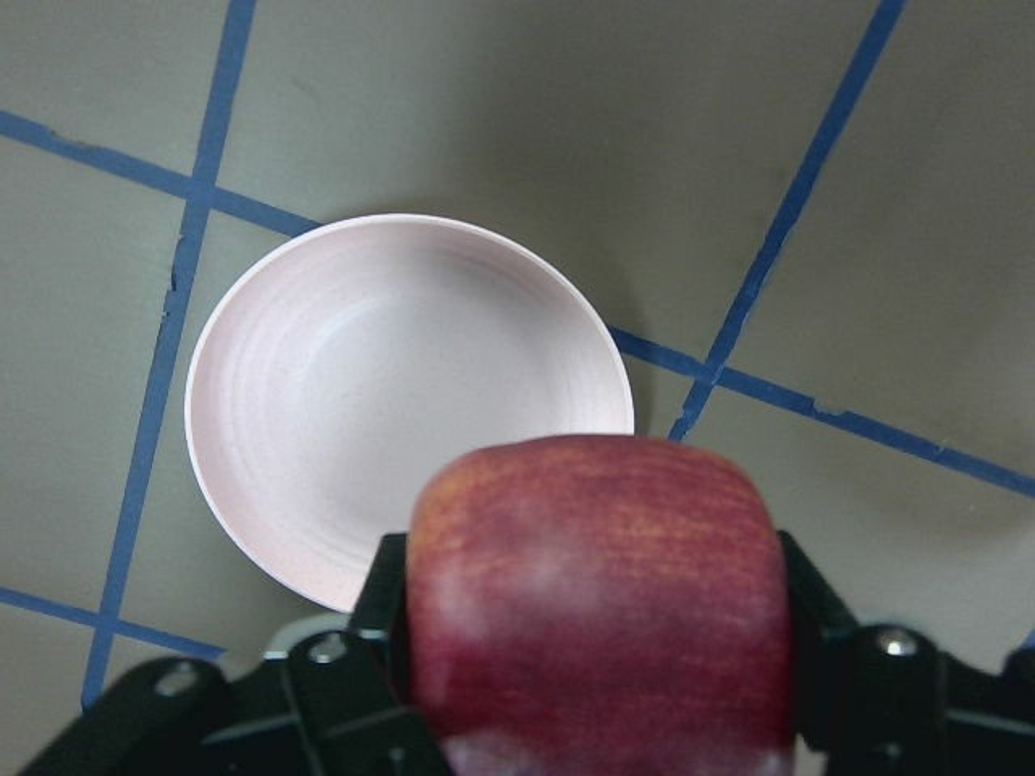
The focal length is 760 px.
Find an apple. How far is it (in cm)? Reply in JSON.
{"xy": [599, 615], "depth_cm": 11.8}
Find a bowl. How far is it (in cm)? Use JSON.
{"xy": [390, 346], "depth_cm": 34.1}
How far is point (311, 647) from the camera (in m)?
0.10
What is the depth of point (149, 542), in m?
0.38
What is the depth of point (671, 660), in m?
0.12
